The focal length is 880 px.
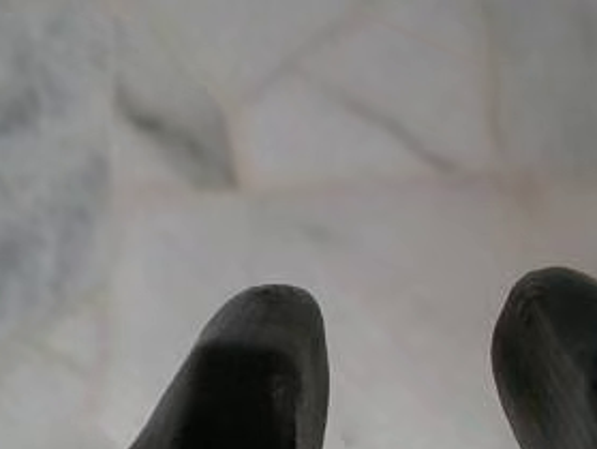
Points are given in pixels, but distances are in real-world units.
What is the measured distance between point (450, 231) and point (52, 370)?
0.341 m

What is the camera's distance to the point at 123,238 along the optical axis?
2.320ft

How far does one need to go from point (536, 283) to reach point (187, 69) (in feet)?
2.044

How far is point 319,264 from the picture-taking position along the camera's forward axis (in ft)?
2.202

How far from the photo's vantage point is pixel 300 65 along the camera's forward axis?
2.215 feet

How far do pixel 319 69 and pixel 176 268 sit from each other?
0.626 feet

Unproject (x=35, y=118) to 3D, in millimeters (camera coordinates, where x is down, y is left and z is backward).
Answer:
(-85, 211, -724)

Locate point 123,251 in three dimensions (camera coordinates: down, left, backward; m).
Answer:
(0.022, 0.139, -0.707)

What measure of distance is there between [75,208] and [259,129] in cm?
16.4

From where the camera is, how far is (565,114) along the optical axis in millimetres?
630

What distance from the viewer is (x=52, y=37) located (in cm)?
72.1

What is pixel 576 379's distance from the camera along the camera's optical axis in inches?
2.87

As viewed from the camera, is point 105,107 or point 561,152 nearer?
point 561,152

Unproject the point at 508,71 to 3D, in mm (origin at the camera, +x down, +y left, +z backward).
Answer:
(-112, -154, -639)

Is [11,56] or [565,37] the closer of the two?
[565,37]

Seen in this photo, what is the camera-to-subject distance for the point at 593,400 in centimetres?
6.9

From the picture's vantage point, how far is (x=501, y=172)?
64.0cm

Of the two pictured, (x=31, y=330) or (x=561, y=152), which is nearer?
(x=561, y=152)

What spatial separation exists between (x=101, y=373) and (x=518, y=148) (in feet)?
1.220

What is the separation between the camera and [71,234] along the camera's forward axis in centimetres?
71.8

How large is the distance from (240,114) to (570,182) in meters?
0.254
